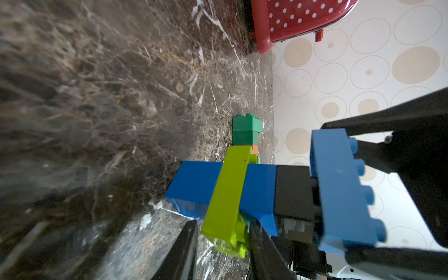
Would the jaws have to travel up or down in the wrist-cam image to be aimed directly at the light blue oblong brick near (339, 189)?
up
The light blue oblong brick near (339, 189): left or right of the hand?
right
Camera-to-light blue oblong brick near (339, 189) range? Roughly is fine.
8 centimeters
